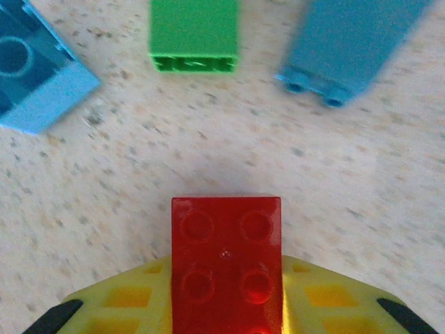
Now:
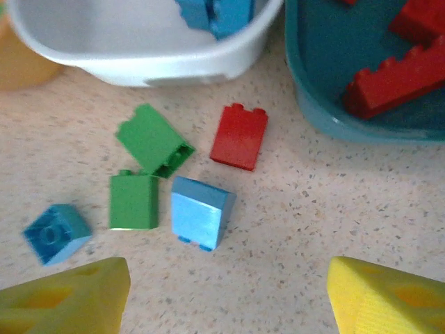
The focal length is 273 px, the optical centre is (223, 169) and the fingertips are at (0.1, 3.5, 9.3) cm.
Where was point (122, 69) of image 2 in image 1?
out of view
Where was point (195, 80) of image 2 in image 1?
out of view
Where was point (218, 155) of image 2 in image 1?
out of view
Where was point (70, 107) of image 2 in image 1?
out of view
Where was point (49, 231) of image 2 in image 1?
[15, 46]
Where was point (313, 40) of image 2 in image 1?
out of view
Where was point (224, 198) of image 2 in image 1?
out of view
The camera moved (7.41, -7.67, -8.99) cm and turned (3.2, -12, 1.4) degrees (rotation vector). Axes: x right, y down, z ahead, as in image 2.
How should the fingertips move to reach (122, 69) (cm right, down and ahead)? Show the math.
In image 1: out of view, so can't triangulate
Depth by eye ~ 16.5 cm
Right of the camera = (x - centre x) * depth / focal length = (122 - 223) * 16.5 / 273 = -6.1 cm
Down from the camera = (y - centre y) * depth / focal length = (69 - 169) * 16.5 / 273 = -6.0 cm
Offset = (right, down, depth) - fingertips = (-6.1, -6.0, 16.5) - (0.1, 3.5, 9.3) = (-6.2, -9.5, 7.2) cm
Between the fingers? no
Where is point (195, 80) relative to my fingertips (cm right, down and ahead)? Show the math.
In image 1: out of view, so can't triangulate
Depth by eye ~ 18.7 cm
Right of the camera = (x - centre x) * depth / focal length = (195 - 223) * 18.7 / 273 = -1.9 cm
Down from the camera = (y - centre y) * depth / focal length = (80 - 169) * 18.7 / 273 = -6.1 cm
Offset = (right, down, depth) - fingertips = (-1.9, -6.1, 18.7) - (0.1, 3.5, 9.3) = (-2.0, -9.6, 9.4) cm
Between the fingers? no
